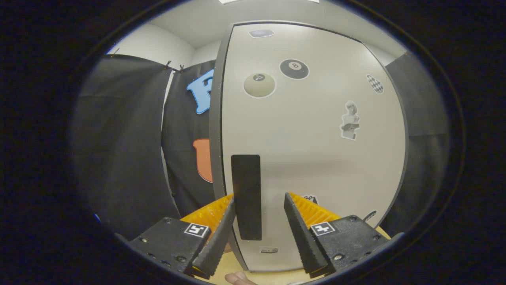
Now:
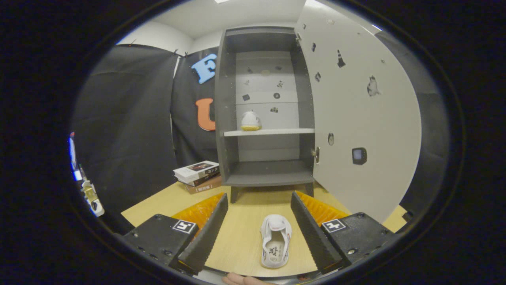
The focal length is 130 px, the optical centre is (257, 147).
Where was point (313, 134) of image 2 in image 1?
hidden
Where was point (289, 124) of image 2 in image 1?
hidden
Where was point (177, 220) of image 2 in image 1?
on the gripper
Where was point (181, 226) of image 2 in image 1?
on the gripper
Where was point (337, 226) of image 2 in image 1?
on the gripper
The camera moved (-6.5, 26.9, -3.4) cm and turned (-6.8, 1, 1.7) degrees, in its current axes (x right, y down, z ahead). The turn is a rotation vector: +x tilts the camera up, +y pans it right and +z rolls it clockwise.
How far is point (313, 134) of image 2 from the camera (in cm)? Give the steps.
Same point in image 1: hidden, so can't triangulate
Depth: about 45.1 cm
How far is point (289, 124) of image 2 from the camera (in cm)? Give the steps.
Same point in image 1: hidden, so can't triangulate
Depth: about 67.8 cm
